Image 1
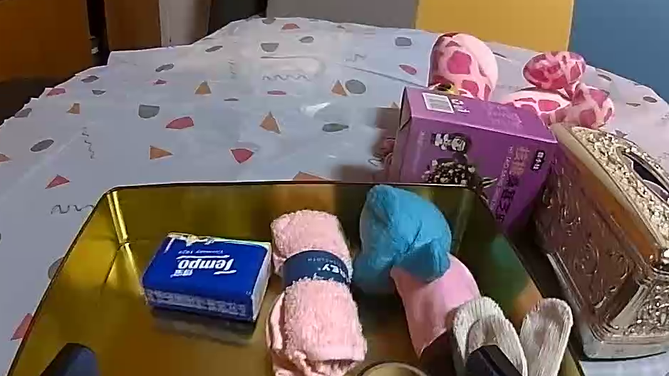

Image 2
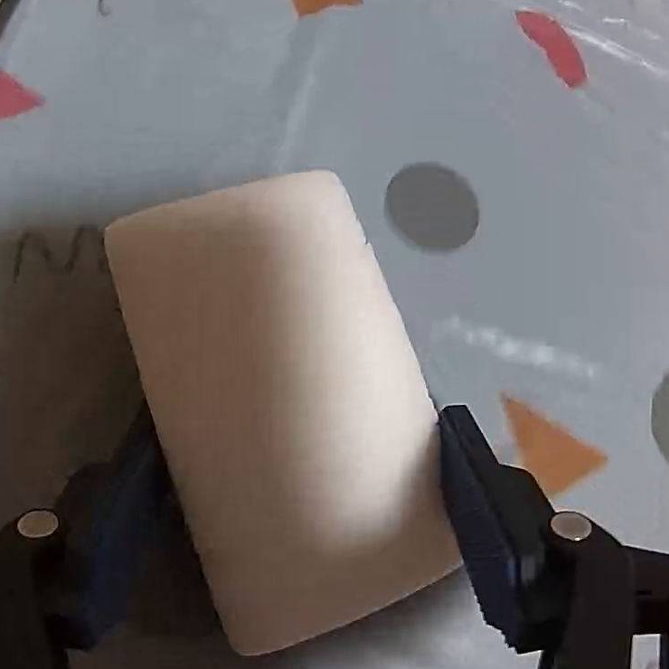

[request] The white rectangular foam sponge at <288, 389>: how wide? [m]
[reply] 0.055 meters
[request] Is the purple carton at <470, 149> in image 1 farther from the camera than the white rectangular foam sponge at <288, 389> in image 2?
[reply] yes
